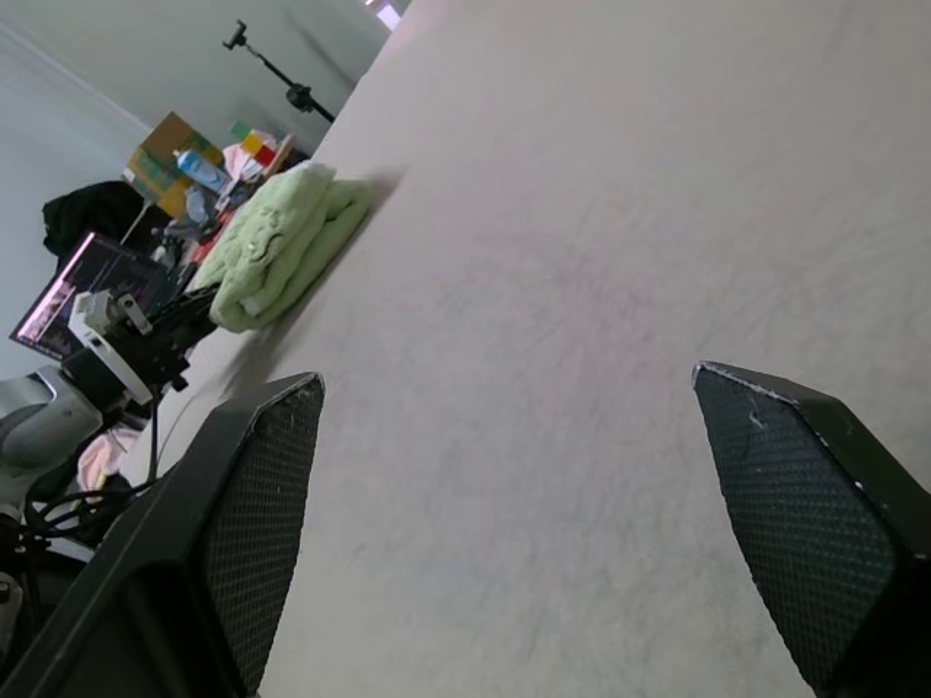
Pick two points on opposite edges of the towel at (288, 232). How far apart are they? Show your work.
Real size: about 14.3 cm
Edge pixels: (216, 320), (332, 179)
Size in pixels = sqrt((332 - 216)^2 + (320 - 179)^2) = 183 px
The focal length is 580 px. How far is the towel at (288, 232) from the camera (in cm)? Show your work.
Depth = focal length * real size / size in pixels = 580 * 14.3 / 183 = 45.3 cm
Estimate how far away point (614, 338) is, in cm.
18.7
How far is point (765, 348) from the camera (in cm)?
14.7
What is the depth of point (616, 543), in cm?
15.0
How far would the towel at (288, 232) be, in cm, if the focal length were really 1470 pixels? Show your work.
Depth = focal length * real size / size in pixels = 1470 * 14.3 / 183 = 114.9 cm
